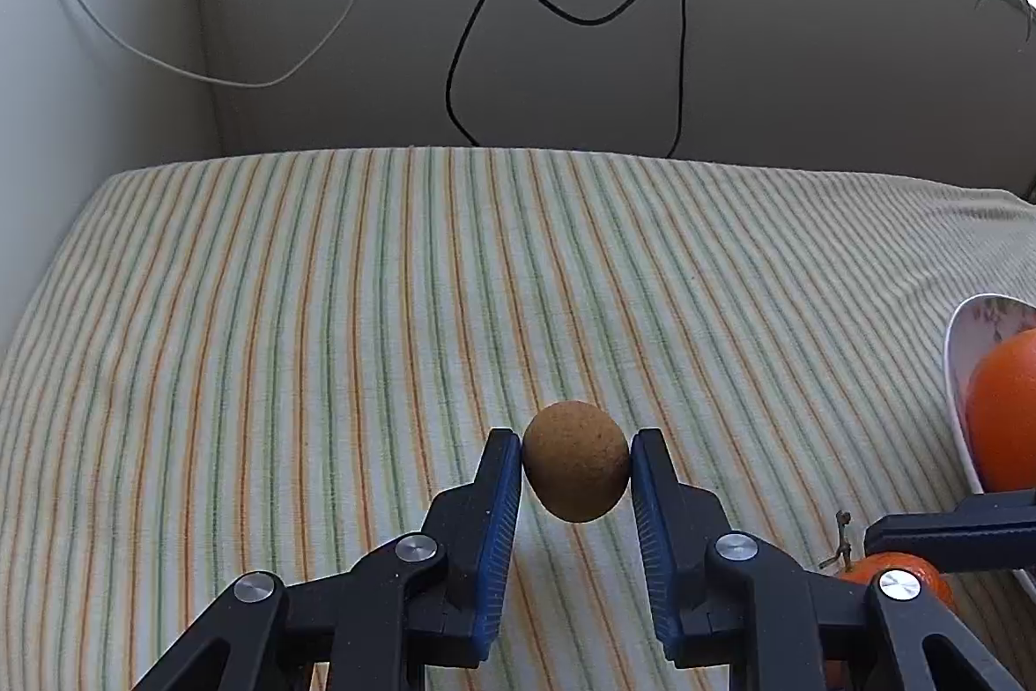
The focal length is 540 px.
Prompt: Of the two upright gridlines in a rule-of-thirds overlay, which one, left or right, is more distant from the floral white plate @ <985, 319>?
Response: left

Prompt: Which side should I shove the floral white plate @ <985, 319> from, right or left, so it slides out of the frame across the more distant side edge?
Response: right

